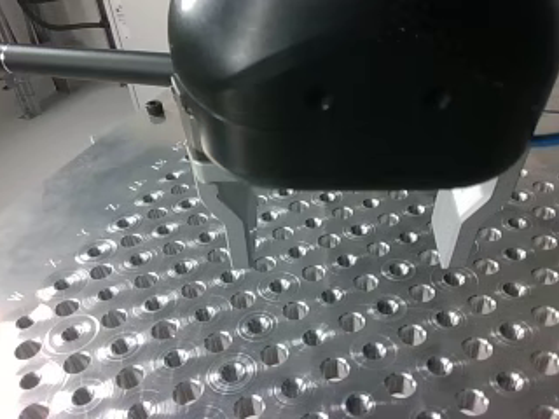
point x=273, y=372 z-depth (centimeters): 16
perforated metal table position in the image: x=280, y=350
